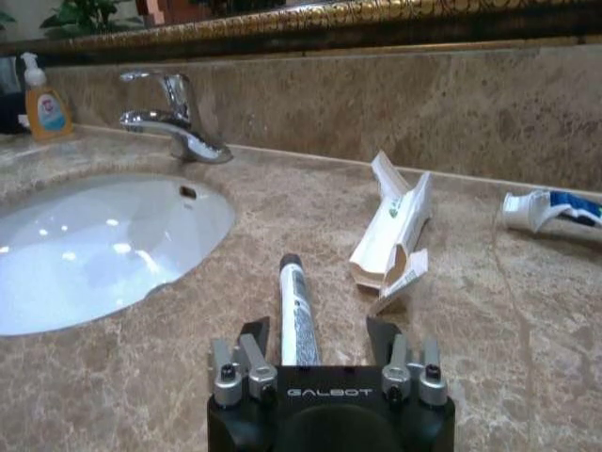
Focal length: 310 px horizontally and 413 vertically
distance from the slim white tube at (294, 306) to the spot at (361, 36) in centimetres? Tell me briefly. roughly 33.9 cm
Please report the distance between the lens and the orange soap bottle at (44, 104). In centimetres, please. Use a full sentence. The camera is 81.7 cm from the orange soap bottle at (44, 104).
For this image, determine the depth of the chrome faucet at (173, 117). In centimetres, please. Tell me briefly. Close to 52.3 cm.
Range to the white-and-blue tube at (546, 210) in centimetres? Tell me briefly. It's 28.6 cm away.
How far is the slim white tube at (294, 306) from where the picture was taken in centimetres? Tell me briefly. It's roughly 22.6 cm from the lens.
